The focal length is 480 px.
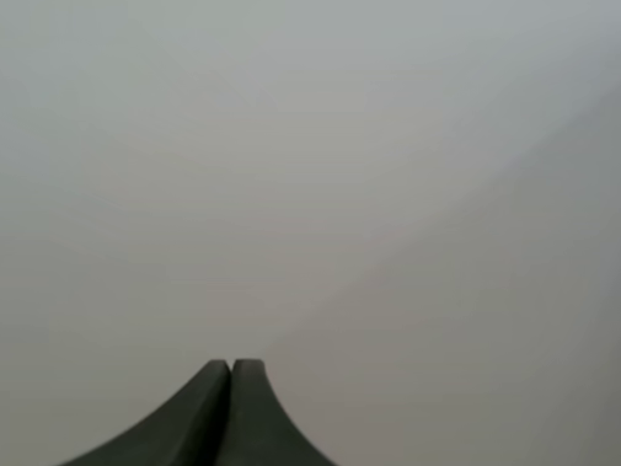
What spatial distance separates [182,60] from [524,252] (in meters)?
0.34

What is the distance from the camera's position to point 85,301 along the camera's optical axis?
0.40 m

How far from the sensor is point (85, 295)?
0.40m

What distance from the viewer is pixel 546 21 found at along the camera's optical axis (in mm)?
417

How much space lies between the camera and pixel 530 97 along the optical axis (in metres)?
0.42

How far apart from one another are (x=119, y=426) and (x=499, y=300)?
356 millimetres

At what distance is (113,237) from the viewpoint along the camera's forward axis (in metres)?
0.40

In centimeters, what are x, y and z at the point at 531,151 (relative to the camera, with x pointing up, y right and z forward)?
(7.0, 19.1, 42.2)

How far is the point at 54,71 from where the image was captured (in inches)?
15.53

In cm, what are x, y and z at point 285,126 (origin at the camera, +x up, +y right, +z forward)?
(9.0, -2.1, 40.6)

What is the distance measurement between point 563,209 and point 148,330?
37.8 centimetres

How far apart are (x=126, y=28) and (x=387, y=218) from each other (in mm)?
273

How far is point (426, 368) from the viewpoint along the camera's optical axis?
427mm

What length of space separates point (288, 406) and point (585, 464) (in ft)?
0.91

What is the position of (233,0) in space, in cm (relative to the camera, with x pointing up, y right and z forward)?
(19.5, -6.5, 40.2)

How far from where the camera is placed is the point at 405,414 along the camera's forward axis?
42.4 centimetres

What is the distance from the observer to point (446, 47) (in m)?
0.41

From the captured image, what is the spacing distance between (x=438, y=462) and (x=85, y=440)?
1.036 feet
